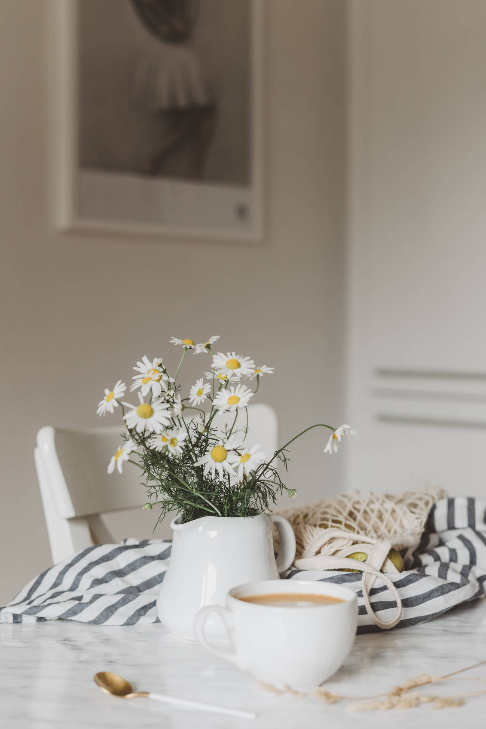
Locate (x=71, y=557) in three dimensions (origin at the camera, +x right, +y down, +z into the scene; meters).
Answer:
(-0.19, 0.21, 0.93)

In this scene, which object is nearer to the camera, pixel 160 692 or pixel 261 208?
pixel 160 692

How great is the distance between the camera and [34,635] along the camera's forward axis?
78cm

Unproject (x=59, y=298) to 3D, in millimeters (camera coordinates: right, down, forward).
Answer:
(-397, -143, 1853)

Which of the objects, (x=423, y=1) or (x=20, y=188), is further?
(x=423, y=1)

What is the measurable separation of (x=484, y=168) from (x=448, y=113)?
0.62 ft

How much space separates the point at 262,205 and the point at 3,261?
0.72 meters

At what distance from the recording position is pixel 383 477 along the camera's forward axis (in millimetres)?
2404

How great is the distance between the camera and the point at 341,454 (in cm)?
247

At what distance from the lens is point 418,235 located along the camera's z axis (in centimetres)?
230

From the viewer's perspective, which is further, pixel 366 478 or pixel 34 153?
pixel 366 478

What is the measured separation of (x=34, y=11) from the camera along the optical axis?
1.79 metres

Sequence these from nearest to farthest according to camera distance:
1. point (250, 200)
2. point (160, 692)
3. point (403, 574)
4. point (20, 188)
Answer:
1. point (160, 692)
2. point (403, 574)
3. point (20, 188)
4. point (250, 200)

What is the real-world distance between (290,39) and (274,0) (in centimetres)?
11

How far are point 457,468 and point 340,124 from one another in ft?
3.32

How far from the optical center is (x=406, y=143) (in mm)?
2327

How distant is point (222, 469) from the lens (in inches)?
28.1

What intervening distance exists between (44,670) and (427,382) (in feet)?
5.72

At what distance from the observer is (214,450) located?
2.27 feet

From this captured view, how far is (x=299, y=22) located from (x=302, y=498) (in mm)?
1280

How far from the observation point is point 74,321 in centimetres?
188

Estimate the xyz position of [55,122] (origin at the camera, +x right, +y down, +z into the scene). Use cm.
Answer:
(-40, -52, 183)

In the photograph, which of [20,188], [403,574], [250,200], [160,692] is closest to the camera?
[160,692]
